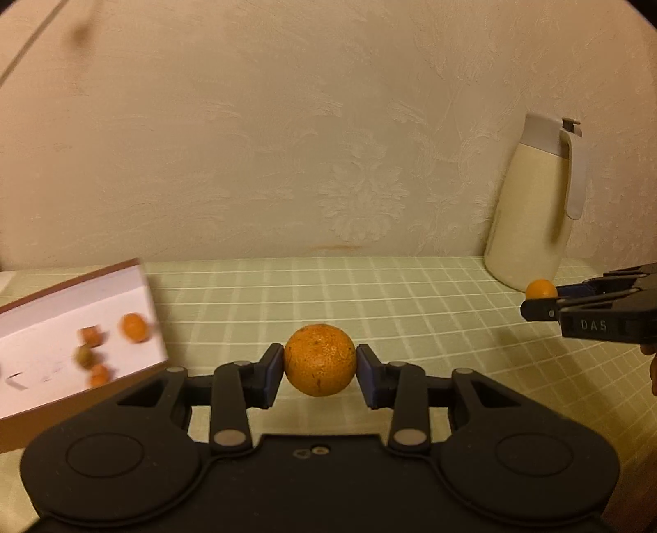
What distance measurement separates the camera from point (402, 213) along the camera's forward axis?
0.450 metres

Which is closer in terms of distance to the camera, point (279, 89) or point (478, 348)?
point (478, 348)

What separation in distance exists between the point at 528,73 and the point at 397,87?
250 millimetres

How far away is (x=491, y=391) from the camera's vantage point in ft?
0.263

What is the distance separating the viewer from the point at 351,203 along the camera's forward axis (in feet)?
1.424

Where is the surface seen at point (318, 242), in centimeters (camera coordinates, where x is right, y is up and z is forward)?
(-0.5, 5.6, 45.9)

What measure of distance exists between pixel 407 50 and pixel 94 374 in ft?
1.715

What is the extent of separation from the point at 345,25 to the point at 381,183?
0.236m

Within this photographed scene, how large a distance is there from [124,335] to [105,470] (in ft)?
0.914

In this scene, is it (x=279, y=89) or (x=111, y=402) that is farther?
(x=279, y=89)

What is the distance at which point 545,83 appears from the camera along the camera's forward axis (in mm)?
335

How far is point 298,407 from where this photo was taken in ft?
0.752

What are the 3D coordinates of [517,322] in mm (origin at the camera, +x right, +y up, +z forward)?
(237, -53, 315)

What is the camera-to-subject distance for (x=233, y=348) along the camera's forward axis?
283 mm

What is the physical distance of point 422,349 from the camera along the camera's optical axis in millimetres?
286

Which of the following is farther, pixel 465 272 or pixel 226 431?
pixel 465 272

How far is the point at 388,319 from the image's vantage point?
324 millimetres
